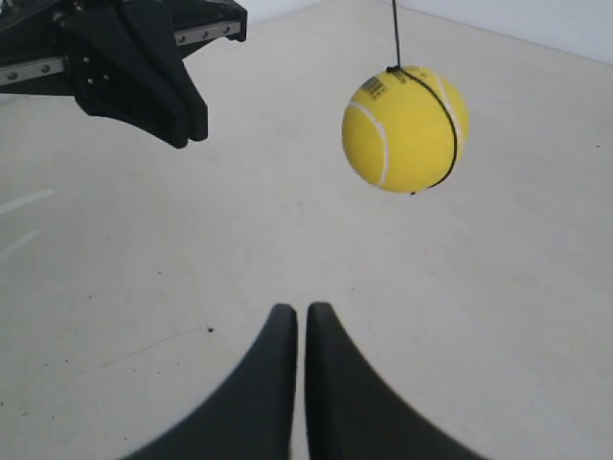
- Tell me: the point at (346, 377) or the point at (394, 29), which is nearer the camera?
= point at (346, 377)
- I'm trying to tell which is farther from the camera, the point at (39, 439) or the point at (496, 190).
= point at (496, 190)
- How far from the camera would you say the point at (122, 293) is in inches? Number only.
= 14.4
